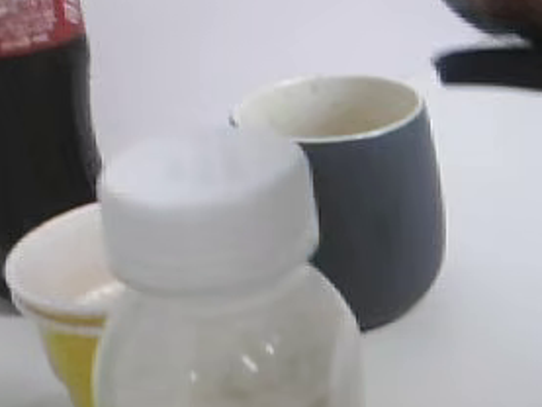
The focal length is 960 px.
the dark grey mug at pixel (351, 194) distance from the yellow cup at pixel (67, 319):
0.13 m
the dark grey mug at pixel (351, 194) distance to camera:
0.36 m
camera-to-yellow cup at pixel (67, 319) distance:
0.27 m
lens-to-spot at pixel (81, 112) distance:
0.42 m
